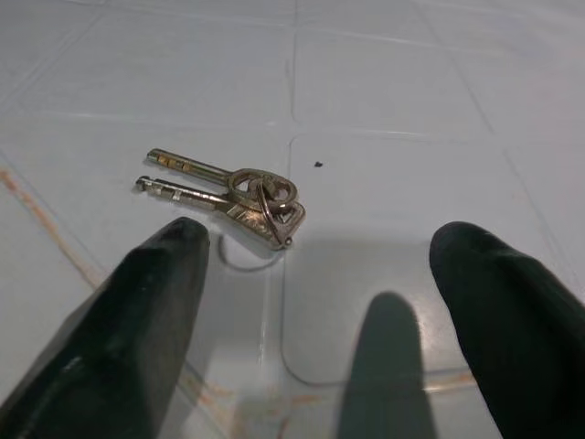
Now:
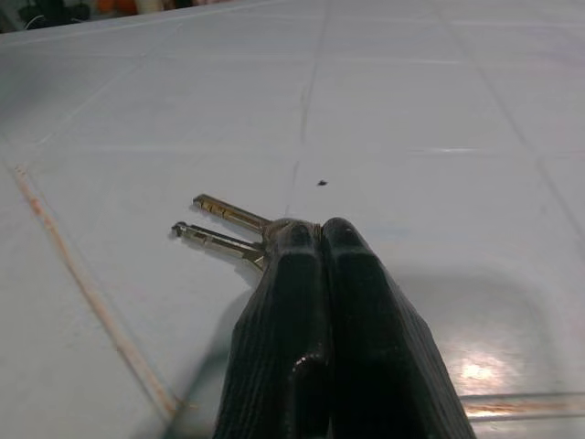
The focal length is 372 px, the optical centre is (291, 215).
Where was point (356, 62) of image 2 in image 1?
[333, 35]
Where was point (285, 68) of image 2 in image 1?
[263, 34]
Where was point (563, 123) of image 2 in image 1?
[521, 114]
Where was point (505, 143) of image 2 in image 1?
[476, 130]
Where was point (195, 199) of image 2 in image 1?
moved
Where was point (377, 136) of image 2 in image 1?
[362, 117]
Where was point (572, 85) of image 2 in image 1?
[526, 77]
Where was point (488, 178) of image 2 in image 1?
[464, 164]
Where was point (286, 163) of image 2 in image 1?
[279, 140]
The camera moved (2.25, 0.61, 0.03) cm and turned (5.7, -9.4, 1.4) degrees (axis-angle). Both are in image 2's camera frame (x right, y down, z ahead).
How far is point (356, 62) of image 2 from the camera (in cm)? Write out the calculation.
Same point in image 1: (333, 35)
Lens distortion: small
Without the rotation = (333, 35) rotated by (-5.7, 9.4, -1.4) degrees = (389, 72)
Shift in x = 389 - 356 = 33 px
Pixels from centre = 389 - 291 = 98 px
Depth = (focal length · move right - pixels from centre · move ahead) / shift = (372 · 2.25 - 98 · 0.03) / 33 = (837 - 2.94) / 33 = 834.06 / 33 = 25.3 cm
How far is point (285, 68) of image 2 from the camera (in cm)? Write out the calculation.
Same point in image 1: (263, 34)
Lens distortion: small
Without the rotation = (263, 34) rotated by (-5.7, 9.4, -1.4) degrees = (320, 78)
Shift in x = 320 - 285 = 35 px
Pixels from centre = 320 - 291 = 29 px
Depth = (focal length · move right - pixels from centre · move ahead) / shift = (372 · 2.25 - 29 · 0.03) / 35 = (837 - 0.87) / 35 = 836.13 / 35 = 23.9 cm
